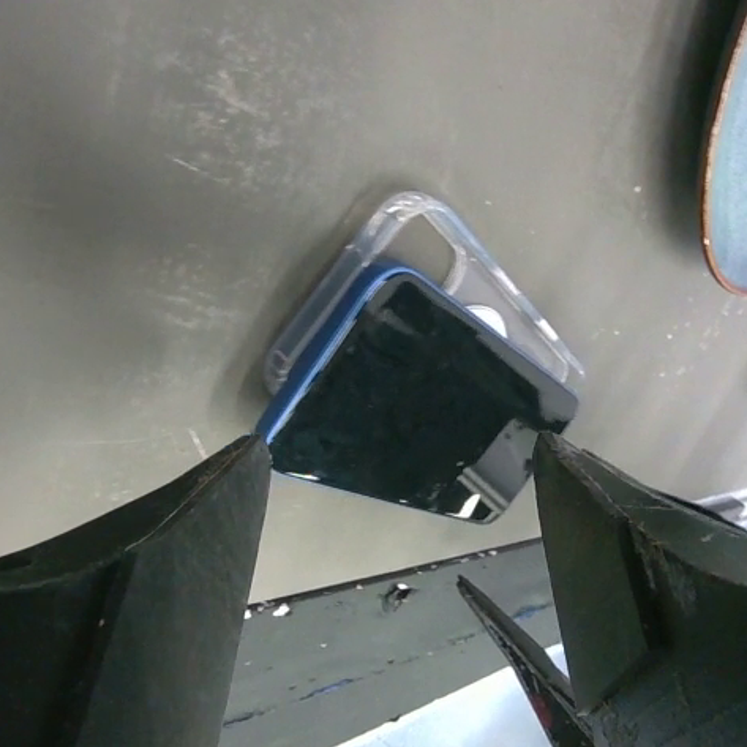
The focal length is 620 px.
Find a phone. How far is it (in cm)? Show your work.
Location: (409, 405)
Edge pixels: (359, 493), (482, 323)
Size in pixels = √((482 - 359)² + (493 - 323)²) = 210 px
Actual size ≈ 6.9 cm
Depth = focal length × actual size / size in pixels = 620 × 6.9 / 210 = 20.4 cm
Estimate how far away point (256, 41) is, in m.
0.13
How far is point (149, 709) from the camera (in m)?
0.08
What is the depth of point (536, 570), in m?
0.37
